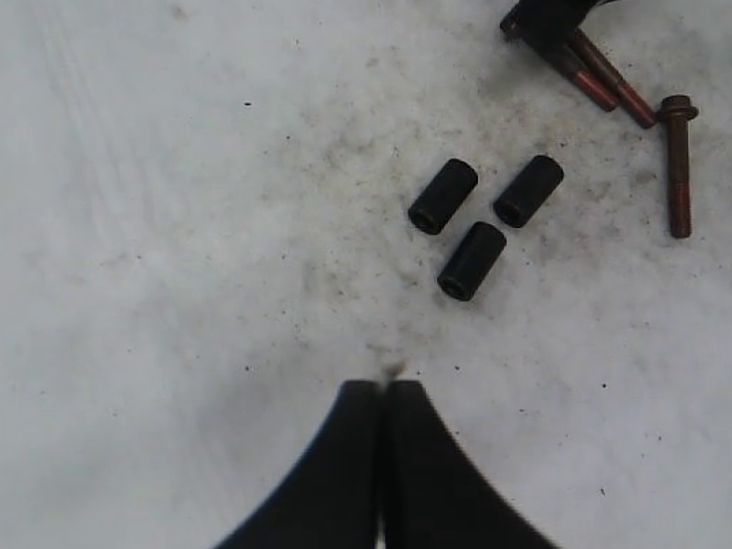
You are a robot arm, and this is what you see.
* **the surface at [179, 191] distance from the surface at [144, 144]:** 26 millimeters.
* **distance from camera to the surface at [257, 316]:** 285 millimeters.
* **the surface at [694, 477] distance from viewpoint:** 313 millimeters.
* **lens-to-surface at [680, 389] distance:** 321 millimeters.
